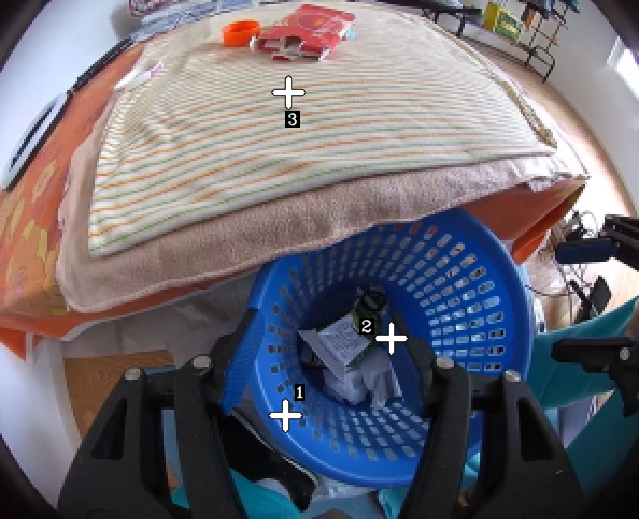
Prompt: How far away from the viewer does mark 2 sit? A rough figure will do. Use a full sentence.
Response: The camera sees mark 2 at a depth of 102 millimetres.

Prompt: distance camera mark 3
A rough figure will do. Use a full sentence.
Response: The camera depth at mark 3 is 164 millimetres.

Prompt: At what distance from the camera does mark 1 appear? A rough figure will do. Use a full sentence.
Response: From the viewpoint of this photo, mark 1 is 155 millimetres away.

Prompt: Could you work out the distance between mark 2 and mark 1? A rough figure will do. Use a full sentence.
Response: The real-world distance between mark 2 and mark 1 is approximately 115 millimetres.

